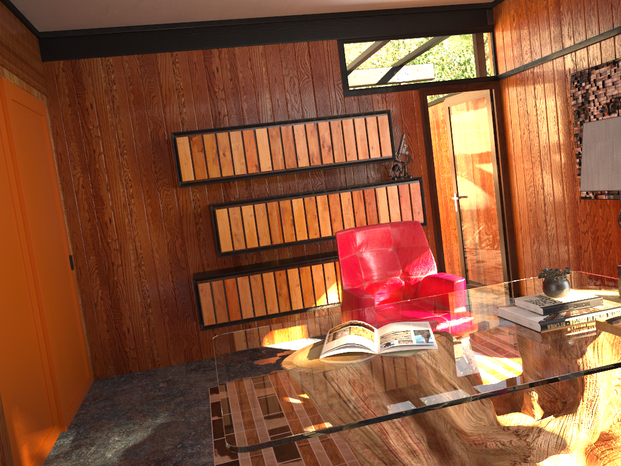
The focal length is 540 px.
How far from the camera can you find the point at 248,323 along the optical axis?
4.31 m

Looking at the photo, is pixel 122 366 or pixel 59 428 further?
pixel 122 366

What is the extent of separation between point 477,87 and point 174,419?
3524mm

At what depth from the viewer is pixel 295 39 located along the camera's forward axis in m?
4.24

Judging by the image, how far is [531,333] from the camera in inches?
75.9

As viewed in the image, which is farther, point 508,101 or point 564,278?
point 508,101

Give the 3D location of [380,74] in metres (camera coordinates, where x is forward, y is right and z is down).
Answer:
(4.43, 0.58, -1.31)

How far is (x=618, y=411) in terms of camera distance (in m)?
2.07

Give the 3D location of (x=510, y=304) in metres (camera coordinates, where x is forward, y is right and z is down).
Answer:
(2.19, 0.82, 0.29)

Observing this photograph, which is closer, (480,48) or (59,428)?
(59,428)

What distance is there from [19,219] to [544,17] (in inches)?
149

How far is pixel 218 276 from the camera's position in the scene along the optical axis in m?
3.95

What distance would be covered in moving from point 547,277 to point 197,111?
9.60 ft

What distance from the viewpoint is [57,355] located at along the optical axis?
3.23 meters

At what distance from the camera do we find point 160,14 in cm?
379

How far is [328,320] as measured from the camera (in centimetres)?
247

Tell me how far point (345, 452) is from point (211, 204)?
87.9 inches

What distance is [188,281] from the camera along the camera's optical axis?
4188mm

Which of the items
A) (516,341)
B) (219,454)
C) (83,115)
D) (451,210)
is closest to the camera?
(516,341)

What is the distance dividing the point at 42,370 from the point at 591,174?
2.97 m

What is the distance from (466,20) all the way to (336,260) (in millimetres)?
2319

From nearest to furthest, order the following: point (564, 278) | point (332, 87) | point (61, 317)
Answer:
1. point (564, 278)
2. point (61, 317)
3. point (332, 87)

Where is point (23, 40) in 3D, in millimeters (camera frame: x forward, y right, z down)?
(3485, -1857, -1248)
